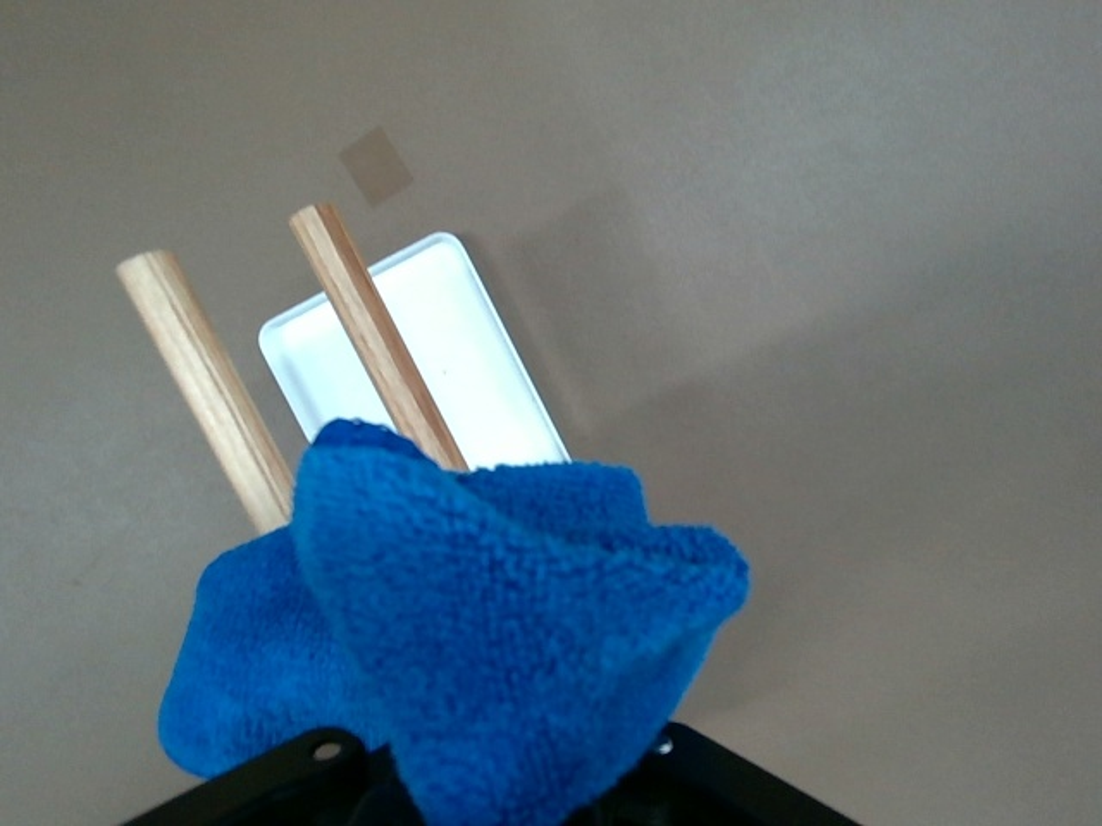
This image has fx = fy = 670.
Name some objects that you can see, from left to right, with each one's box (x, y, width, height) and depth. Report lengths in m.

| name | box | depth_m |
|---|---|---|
| wooden stick | [117, 251, 174, 282] | 0.178 |
| white plastic tray | [258, 232, 310, 236] | 0.308 |
| wooden stick | [289, 205, 178, 265] | 0.203 |

